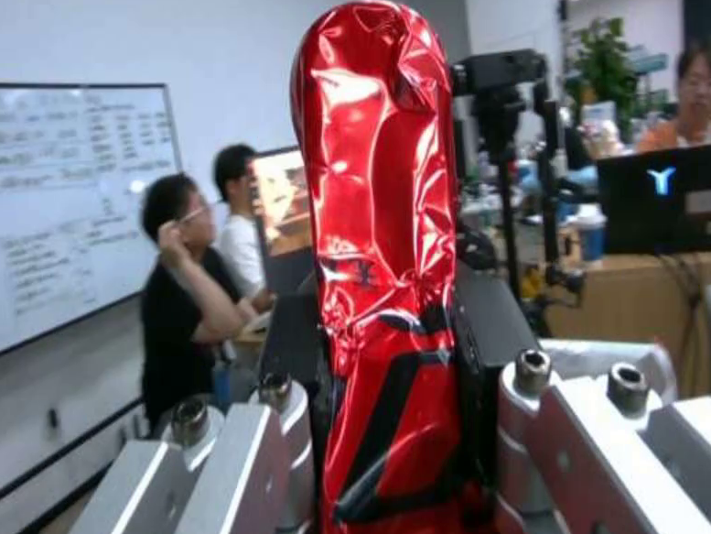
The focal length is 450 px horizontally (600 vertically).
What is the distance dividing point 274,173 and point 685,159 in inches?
48.42

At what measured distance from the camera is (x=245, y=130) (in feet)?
10.94

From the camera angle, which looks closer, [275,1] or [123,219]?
[123,219]

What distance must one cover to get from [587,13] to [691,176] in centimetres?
464.2

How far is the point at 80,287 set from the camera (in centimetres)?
230.0

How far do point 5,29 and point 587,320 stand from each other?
2730 millimetres

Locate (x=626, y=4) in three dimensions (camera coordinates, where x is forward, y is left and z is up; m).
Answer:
(5.034, -3.091, 2.250)

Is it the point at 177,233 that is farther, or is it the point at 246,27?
the point at 246,27

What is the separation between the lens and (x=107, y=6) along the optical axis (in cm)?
251.0

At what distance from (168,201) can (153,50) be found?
4.937ft

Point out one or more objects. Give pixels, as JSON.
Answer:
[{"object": "can", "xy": [378, 218]}]

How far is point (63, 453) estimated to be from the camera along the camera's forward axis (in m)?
2.38

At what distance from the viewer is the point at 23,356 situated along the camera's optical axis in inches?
88.14

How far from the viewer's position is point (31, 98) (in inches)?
83.89

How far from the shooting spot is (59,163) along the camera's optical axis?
7.290 feet

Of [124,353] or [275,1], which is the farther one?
[275,1]

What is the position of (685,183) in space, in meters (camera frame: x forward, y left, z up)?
(1.322, -0.979, 0.185)

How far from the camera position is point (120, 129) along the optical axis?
2.51 metres
